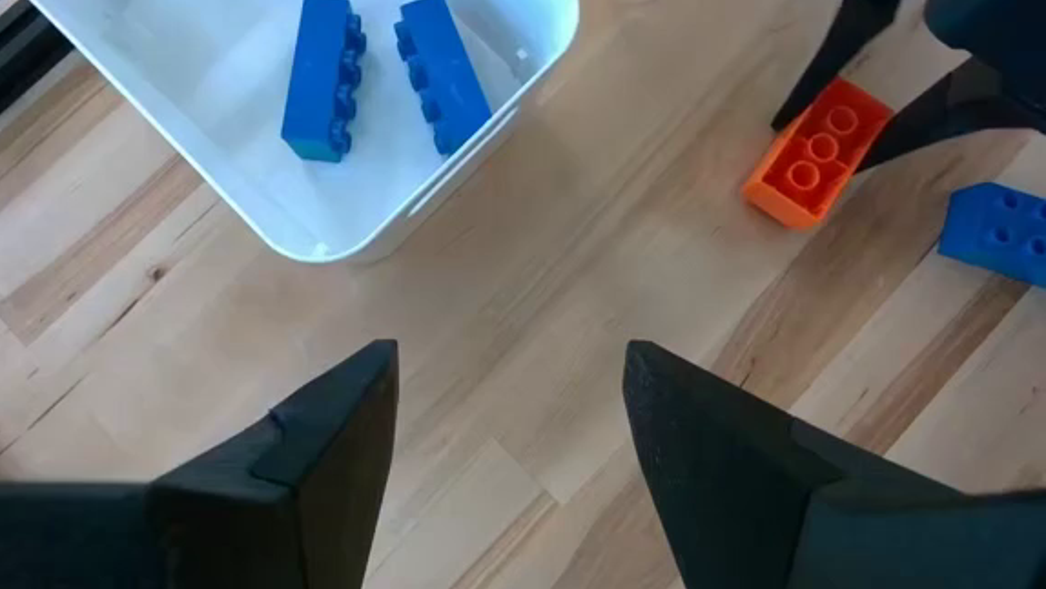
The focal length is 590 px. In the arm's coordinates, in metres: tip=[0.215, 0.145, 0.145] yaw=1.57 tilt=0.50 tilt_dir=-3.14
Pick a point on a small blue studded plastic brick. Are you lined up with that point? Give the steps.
Small blue studded plastic brick: at (995, 223)
Spot straight below the gripper: (492, 365)
Gap right in the image ≈ 0.219 m
Gap up in the image ≈ 0.060 m
Image right, in the arm's axes = (cos(yaw), sin(yaw)) = (cos(1.57), sin(1.57)) = (0.001, 1.000)
Image up, in the arm's axes = (-sin(yaw), cos(yaw)) = (-1.000, 0.001)
Move = gap right × image right + gap up × image up = 0.219 × (0.001, 1.000) + 0.060 × (-1.000, 0.001) = (-0.060, 0.219) m
Target = tip + move = (0.215, 0.145) + (-0.060, 0.219) = (0.155, 0.364) m
Length of the move = √((-0.060)² + 0.219²) = 0.227 m
Lined up (within 0.02 m)? 0.227 ≥ 0.02, so no
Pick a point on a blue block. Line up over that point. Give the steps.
Blue block: at (445, 81)
Spot straight below the gripper: (492, 365)
Gap right in the image ≈ -0.019 m
Gap up in the image ≈ 0.119 m
Image right, in the arm's axes = (cos(yaw), sin(yaw)) = (cos(1.57), sin(1.57)) = (0.001, 1.000)
Image up, in the arm's axes = (-sin(yaw), cos(yaw)) = (-1.000, 0.001)
Move = gap right × image right + gap up × image up = -0.019 × (0.001, 1.000) + 0.119 × (-1.000, 0.001) = (-0.119, -0.019) m
Target = tip + move = (0.215, 0.145) + (-0.119, -0.019) = (0.096, 0.126) m
Length of the move = √((-0.119)² + (-0.019)²) = 0.121 m
Already lined up (within 0.02 m)? 0.121 ≥ 0.02, so no
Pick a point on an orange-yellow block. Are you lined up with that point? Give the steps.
Orange-yellow block: at (800, 177)
Spot straight below the gripper: (492, 365)
Gap right in the image ≈ 0.137 m
Gap up in the image ≈ 0.081 m
Image right, in the arm's axes = (cos(yaw), sin(yaw)) = (cos(1.57), sin(1.57)) = (0.001, 1.000)
Image up, in the arm's axes = (-sin(yaw), cos(yaw)) = (-1.000, 0.001)
Move = gap right × image right + gap up × image up = 0.137 × (0.001, 1.000) + 0.081 × (-1.000, 0.001) = (-0.081, 0.137) m
Target = tip + move = (0.215, 0.145) + (-0.081, 0.137) = (0.134, 0.282) m
Length of the move = √((-0.081)² + 0.137²) = 0.159 m
Lined up (within 0.02 m)? 0.159 ≥ 0.02, so no
